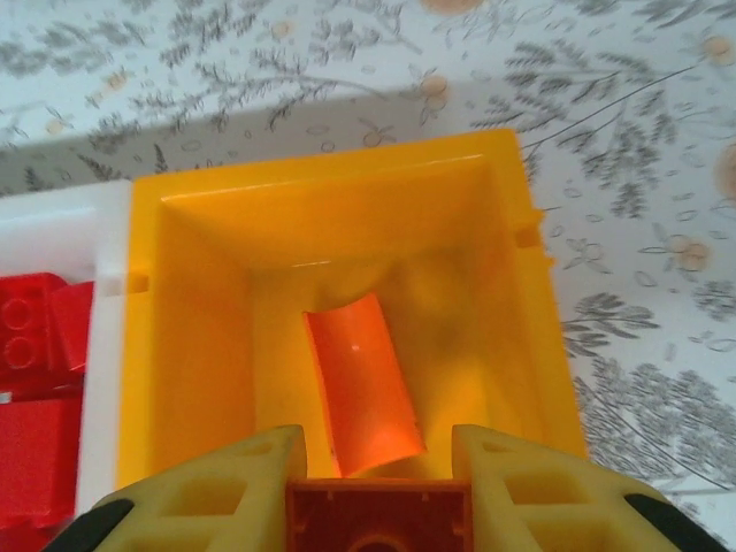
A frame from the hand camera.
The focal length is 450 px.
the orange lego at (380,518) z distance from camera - 2.9 in.
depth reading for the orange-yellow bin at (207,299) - 6.3 in.
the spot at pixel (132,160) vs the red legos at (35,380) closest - The red legos at (35,380).
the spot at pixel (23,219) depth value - 5.5 in.
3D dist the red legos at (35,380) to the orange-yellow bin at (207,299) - 3.5 in.
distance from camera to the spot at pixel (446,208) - 6.2 in.
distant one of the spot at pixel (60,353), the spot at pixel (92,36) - The spot at pixel (92,36).
